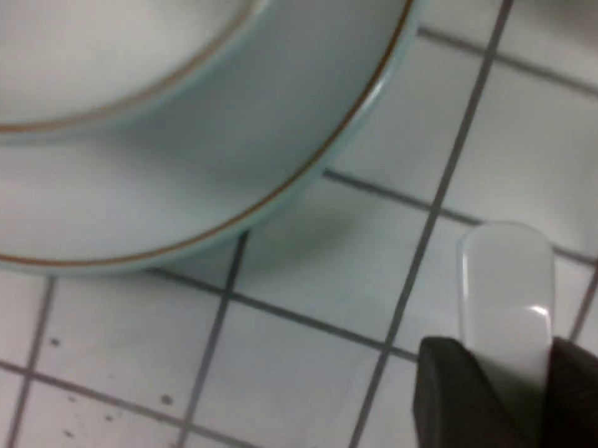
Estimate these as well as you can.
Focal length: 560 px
1. Depth comparison between the spot at x=326, y=76 and the spot at x=587, y=379: which is farther?
The spot at x=326, y=76.
2. Assess if the spot at x=66, y=338 is at a larger distance from the camera than the spot at x=595, y=375.
Yes.
3. How far away from the viewer does the spot at x=141, y=422 sit?
17.4 centimetres.
4. Let me know whether the spot at x=78, y=171 is farther from the camera than 30 centimetres.
No.
5. Distance, the spot at x=66, y=338 to the spot at x=595, y=375?
14.0 centimetres.
6. Depth to the spot at x=288, y=289, please.
17.3 centimetres.
7. How distant is the spot at x=141, y=422 from the spot at x=78, y=171?
8.0 centimetres.
